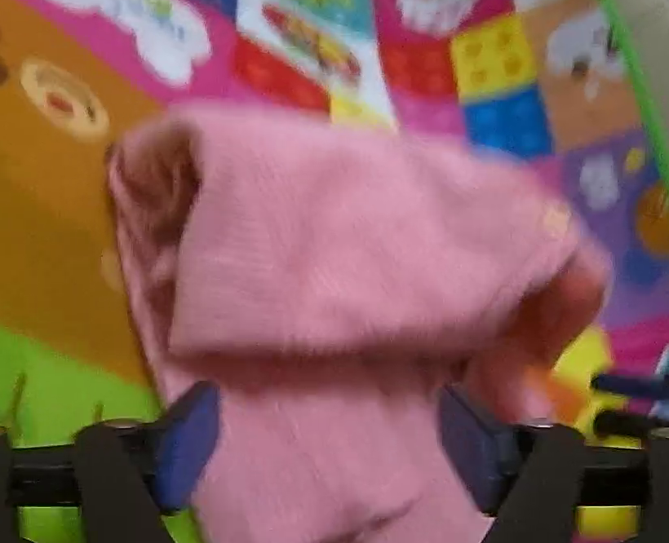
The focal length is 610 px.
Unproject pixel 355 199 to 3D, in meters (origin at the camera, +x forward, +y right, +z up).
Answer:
(0.219, 0.007, 0.026)

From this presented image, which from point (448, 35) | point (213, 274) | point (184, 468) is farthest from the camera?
point (448, 35)

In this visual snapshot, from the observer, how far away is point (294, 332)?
0.632 ft

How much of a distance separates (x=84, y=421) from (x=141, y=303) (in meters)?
0.055

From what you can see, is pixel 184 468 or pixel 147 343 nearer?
pixel 184 468

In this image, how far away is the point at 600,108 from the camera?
0.579 metres

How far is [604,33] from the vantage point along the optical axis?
58.3 centimetres

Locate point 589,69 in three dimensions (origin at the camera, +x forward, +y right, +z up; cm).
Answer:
(59.2, 27.5, 21.5)

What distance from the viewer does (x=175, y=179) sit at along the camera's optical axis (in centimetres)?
21.9

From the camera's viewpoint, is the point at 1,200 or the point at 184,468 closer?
the point at 184,468

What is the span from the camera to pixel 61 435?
0.162 metres

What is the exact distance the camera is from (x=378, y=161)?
0.231 m

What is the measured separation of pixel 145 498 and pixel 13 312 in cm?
12.7

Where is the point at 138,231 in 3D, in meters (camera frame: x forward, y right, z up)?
(0.227, -0.075, 0.015)

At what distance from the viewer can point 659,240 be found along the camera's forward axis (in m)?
0.519

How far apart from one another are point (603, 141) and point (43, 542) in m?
0.595

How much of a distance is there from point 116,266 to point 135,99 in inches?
4.95

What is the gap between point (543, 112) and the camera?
617 mm

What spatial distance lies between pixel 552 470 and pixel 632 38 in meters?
0.630

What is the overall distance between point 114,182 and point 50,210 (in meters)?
0.034

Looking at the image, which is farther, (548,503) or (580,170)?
(580,170)

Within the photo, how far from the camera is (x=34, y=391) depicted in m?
0.165

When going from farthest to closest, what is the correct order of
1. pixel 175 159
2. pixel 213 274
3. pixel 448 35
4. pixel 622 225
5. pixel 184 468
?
1. pixel 448 35
2. pixel 622 225
3. pixel 175 159
4. pixel 213 274
5. pixel 184 468
